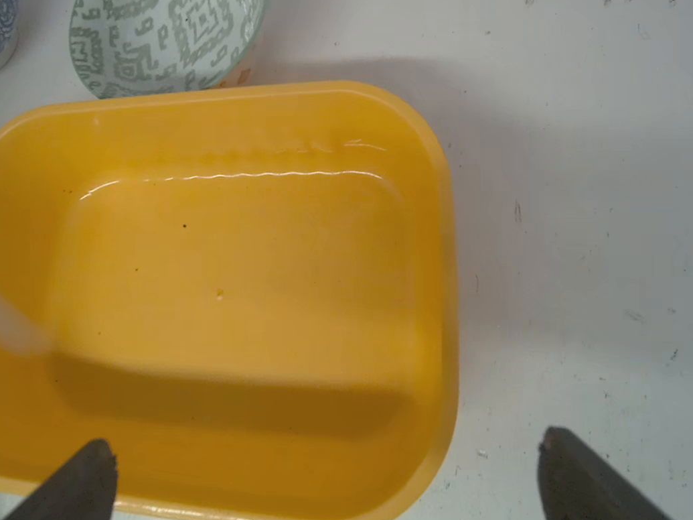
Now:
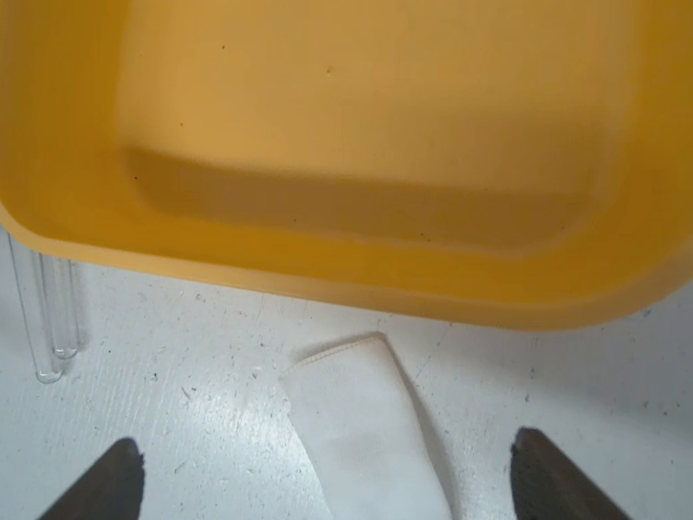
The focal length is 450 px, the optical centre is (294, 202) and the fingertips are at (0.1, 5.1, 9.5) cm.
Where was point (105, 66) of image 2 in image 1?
[35, 287]
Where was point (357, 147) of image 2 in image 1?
[241, 355]
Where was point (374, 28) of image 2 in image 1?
[253, 262]
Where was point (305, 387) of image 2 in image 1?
out of view
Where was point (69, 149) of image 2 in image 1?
out of view
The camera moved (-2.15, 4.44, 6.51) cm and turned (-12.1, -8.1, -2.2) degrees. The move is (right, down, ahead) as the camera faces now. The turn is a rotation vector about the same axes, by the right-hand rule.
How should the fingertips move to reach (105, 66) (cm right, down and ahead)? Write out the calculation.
Match in image 1: (35, 287)
Lens distortion: small, but non-square pixels can throw off triangulation
Estimated depth ≈ 21.6 cm
Right of the camera ≈ -9.1 cm
Down from the camera ≈ -6.1 cm
Offset = (right, down, depth) − fingertips = (-9.1, -6.1, 21.6) − (0.1, 5.1, 9.5) = (-9.2, -11.2, 12.1) cm
Between the fingers? no
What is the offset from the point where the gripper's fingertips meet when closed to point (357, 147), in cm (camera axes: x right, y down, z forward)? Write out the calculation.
Match in image 1: (241, 355)
Lens distortion: small, but non-square pixels can throw off triangulation
Estimated depth ≈ 18.3 cm
Right of the camera = (x − centre x) × depth / focal length = (357 − 294) × 18.3 / 450 = 2.6 cm
Down from the camera = (y − centre y) × depth / focal length = (147 − 202) × 18.3 / 450 = -2.2 cm
Offset = (right, down, depth) − fingertips = (2.6, -2.2, 18.3) − (0.1, 5.1, 9.5) = (2.5, -7.3, 8.8) cm
Between the fingers? no
